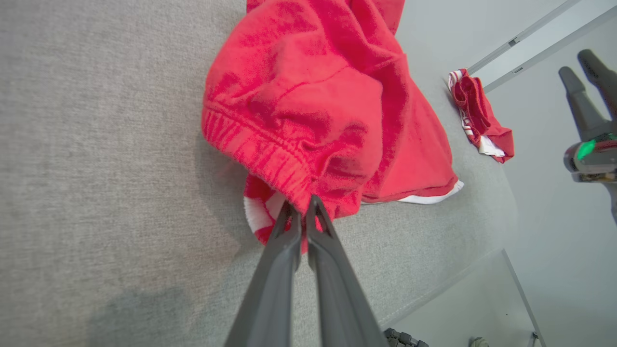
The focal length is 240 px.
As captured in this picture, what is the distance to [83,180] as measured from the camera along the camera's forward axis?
0.349 ft

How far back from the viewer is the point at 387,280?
205 millimetres

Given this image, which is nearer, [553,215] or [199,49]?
[199,49]

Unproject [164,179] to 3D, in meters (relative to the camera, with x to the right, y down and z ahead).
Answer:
(-0.077, -0.003, 0.126)

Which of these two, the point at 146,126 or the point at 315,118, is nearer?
the point at 315,118

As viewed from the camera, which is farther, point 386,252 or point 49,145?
point 386,252

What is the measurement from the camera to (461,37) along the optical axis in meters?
0.912

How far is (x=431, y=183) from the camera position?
25.4 centimetres

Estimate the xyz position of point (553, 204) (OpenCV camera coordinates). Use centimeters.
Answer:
(94.0, 7.4, 87.0)

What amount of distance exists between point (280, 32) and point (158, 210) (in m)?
0.108

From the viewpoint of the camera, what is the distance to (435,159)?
0.902 ft

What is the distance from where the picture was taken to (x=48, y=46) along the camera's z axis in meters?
0.112

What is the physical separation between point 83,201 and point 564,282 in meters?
1.375

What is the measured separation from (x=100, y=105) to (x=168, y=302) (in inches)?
4.17

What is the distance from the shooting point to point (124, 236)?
11.0 cm

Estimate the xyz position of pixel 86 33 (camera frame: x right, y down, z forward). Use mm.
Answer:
(-124, -85, 124)

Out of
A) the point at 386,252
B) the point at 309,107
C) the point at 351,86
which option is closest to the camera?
the point at 309,107

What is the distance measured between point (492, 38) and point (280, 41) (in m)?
1.264

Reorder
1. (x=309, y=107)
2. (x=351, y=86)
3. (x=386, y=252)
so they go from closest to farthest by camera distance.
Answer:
(x=309, y=107), (x=351, y=86), (x=386, y=252)

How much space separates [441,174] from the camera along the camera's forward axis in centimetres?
27.2

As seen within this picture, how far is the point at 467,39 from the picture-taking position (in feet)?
3.033

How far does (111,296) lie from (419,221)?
0.256m

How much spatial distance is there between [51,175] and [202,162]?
0.216 feet
